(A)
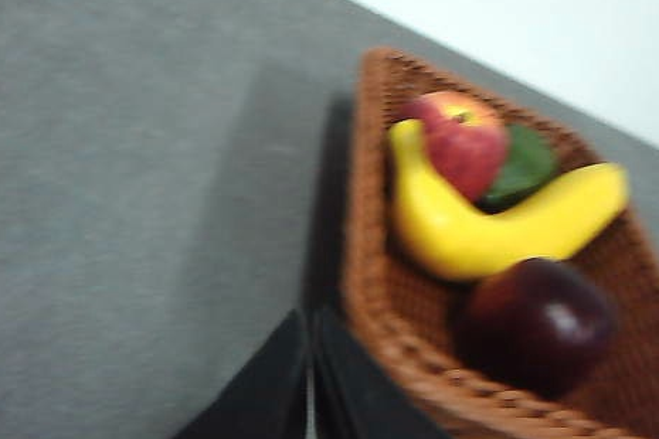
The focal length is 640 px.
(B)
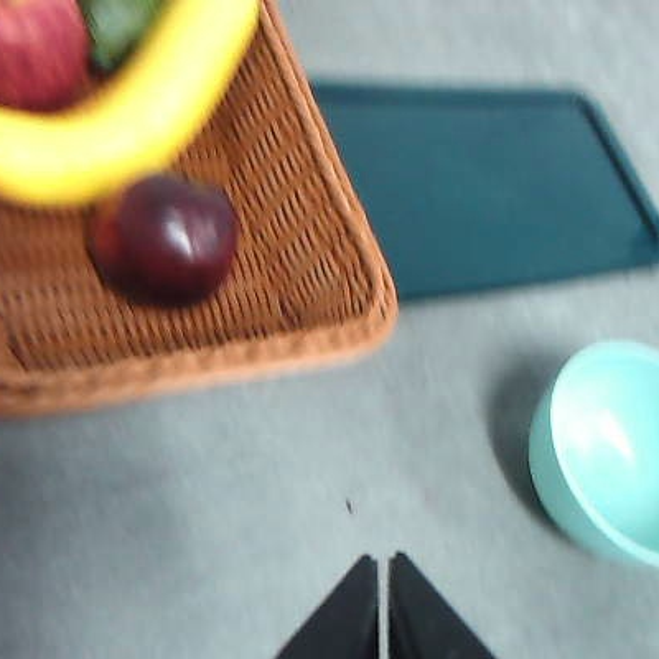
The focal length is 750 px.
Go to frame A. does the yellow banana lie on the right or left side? Right
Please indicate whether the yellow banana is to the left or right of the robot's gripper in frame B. Left
